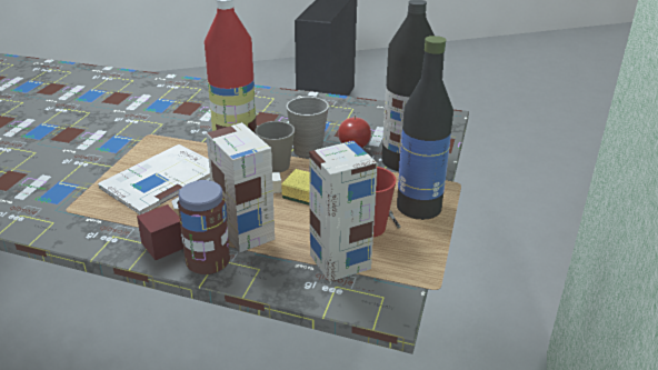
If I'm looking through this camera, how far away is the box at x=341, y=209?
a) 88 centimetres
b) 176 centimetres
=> a
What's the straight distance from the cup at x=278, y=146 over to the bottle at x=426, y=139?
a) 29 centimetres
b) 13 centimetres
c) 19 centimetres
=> a
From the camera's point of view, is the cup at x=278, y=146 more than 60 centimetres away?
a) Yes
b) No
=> a
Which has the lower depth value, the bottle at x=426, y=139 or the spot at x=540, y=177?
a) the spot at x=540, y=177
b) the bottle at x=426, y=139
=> b
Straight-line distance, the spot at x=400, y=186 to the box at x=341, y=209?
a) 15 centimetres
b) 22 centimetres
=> b
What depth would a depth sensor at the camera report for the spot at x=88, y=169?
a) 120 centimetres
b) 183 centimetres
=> a
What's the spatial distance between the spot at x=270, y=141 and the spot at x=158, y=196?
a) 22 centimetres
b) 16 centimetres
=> a
